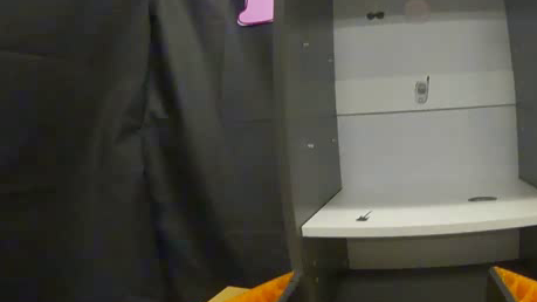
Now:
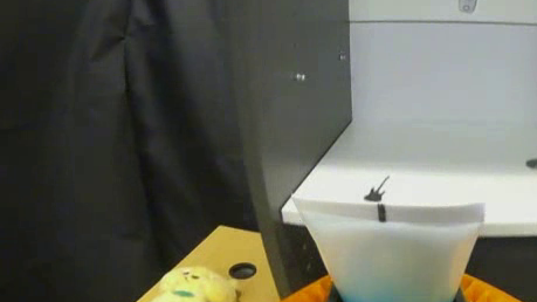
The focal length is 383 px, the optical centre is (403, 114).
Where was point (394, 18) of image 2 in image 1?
[369, 111]
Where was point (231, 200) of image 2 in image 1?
[235, 266]
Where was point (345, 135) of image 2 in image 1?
[338, 195]
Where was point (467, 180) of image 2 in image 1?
[427, 209]
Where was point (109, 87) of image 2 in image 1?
[128, 165]
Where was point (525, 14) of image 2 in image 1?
[464, 99]
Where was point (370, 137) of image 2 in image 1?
[356, 194]
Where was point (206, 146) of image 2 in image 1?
[214, 221]
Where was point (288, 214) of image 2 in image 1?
[306, 230]
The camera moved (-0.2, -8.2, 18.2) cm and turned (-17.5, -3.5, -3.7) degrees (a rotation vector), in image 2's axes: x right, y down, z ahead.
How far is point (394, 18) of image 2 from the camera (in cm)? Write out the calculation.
In image 1: (369, 111)
Lens distortion: too large to triangulate
Depth by eye ≈ 52.5 cm
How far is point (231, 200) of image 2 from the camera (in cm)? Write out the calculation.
In image 1: (235, 266)
Lens distortion: too large to triangulate
Depth by eye ≈ 85.6 cm
